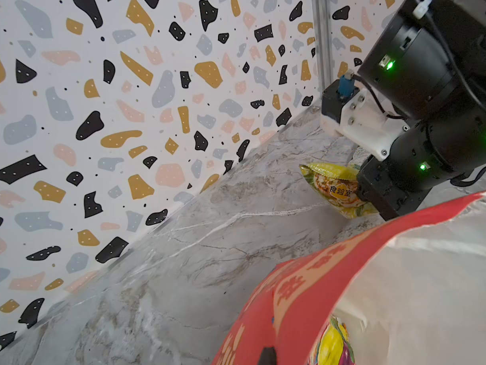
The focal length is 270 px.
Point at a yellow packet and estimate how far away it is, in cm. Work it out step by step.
Location: (335, 188)
Endpoints: (327, 201), (356, 168)
Size in the image = √((356 − 327)² + (201 − 168)²) = 44 px
Real size ≈ 5.6 cm
Distance = focal length × real size ÷ size in the image = 270 × 5.6 ÷ 44 = 34.4 cm
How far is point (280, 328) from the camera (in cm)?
9.6
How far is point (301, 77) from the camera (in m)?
0.706
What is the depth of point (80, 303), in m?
0.449
